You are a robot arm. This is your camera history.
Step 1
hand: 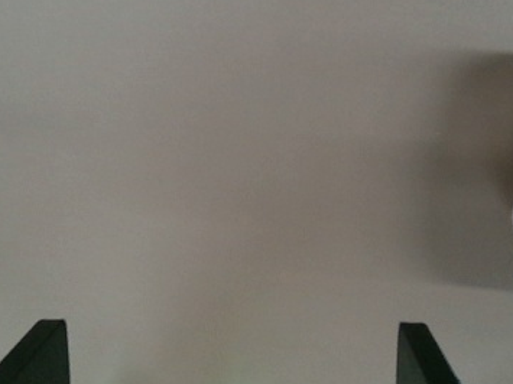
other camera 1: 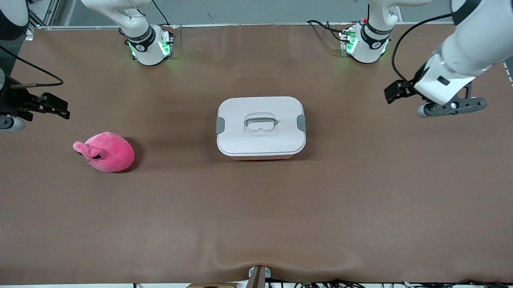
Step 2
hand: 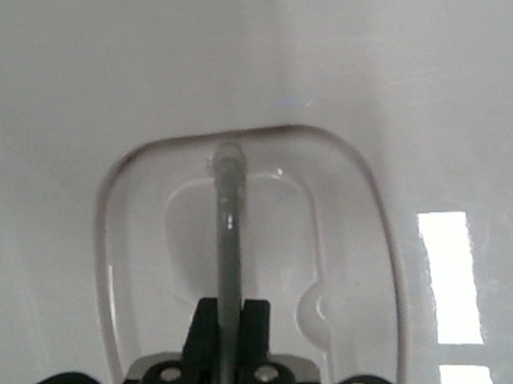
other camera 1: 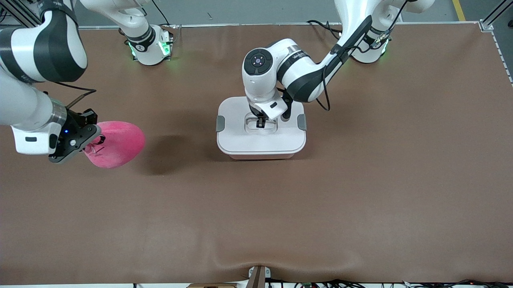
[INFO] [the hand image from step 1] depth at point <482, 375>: 66.7 cm
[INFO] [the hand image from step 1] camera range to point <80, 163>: 60.9 cm
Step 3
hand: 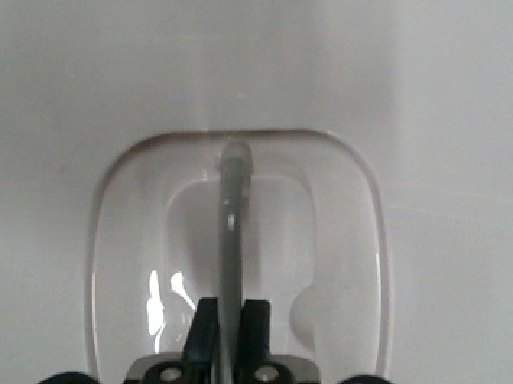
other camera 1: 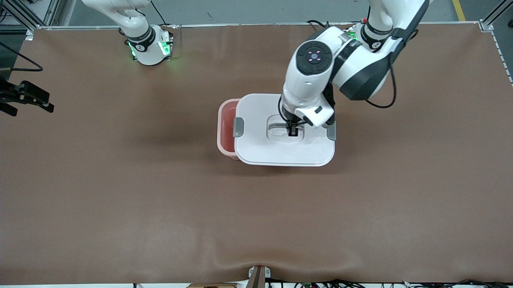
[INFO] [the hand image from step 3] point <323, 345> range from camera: 18.2 cm
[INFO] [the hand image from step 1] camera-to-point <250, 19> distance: 53.5 cm
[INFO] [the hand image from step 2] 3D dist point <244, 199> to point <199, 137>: 2.5 cm
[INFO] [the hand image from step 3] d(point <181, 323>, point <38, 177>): 6.3 cm
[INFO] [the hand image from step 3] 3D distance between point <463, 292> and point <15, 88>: 15.0 cm
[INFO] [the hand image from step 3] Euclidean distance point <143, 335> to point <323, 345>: 5.7 cm
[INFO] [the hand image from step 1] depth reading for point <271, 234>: 62.1 cm
